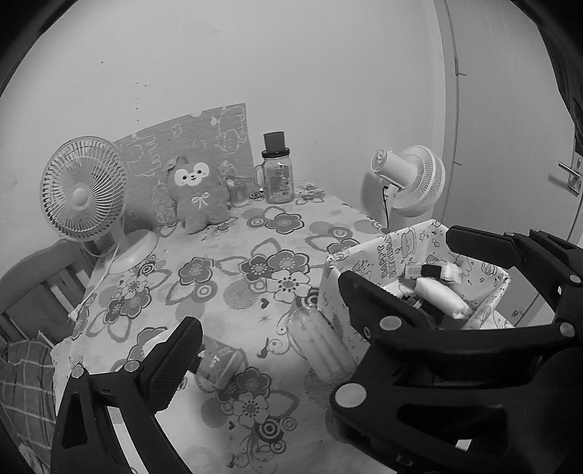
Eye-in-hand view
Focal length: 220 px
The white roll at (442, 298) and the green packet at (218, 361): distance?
265 mm
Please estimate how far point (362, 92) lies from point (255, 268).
746 mm
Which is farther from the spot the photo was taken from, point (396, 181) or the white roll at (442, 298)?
point (396, 181)
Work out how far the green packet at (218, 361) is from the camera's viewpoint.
225 mm
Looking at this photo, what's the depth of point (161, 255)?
449 mm
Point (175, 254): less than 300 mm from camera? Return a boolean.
false
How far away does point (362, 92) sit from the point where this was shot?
640 mm
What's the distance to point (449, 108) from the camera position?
768 mm
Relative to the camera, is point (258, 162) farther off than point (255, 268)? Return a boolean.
true
